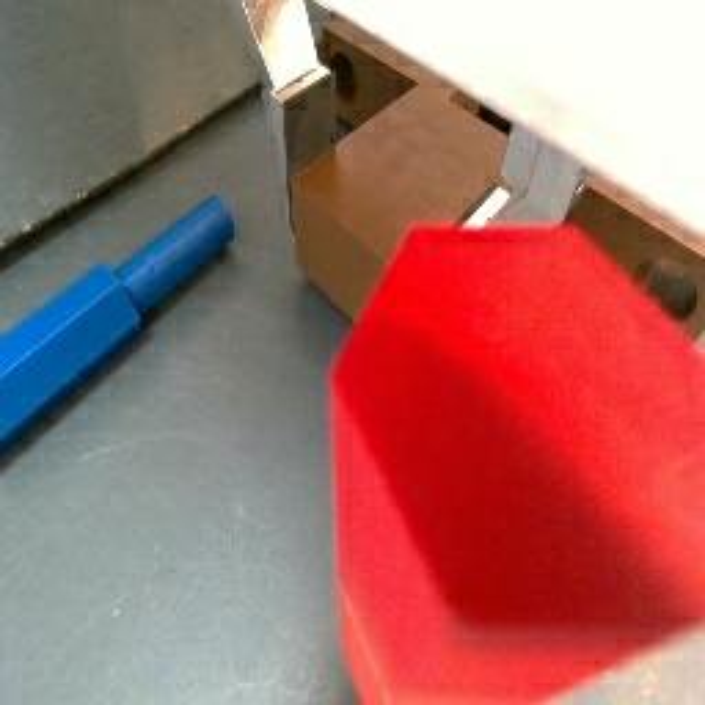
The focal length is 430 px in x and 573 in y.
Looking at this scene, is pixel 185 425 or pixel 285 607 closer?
pixel 285 607

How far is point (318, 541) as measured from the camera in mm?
122

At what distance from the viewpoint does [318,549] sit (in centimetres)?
12.0

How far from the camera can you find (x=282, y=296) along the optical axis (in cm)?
16.6

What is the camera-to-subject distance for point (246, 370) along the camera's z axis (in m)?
0.149

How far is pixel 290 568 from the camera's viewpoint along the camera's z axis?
0.118 meters

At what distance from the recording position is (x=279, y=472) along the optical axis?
131 millimetres

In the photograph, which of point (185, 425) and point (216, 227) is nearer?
point (185, 425)

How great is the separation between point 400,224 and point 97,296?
0.332 feet

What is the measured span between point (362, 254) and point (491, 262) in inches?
4.68

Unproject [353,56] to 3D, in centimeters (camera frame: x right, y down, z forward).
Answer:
(0.5, -11.4, 21.8)

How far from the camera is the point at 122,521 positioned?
0.124 metres

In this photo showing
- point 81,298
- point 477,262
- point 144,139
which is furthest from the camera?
point 144,139

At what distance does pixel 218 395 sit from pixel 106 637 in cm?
6.0

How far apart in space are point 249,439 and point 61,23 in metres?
0.157

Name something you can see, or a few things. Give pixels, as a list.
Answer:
- red peg [510,469]

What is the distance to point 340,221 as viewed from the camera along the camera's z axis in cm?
14.9

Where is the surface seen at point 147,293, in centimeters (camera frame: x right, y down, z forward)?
(-6.9, -1.6, 15.0)
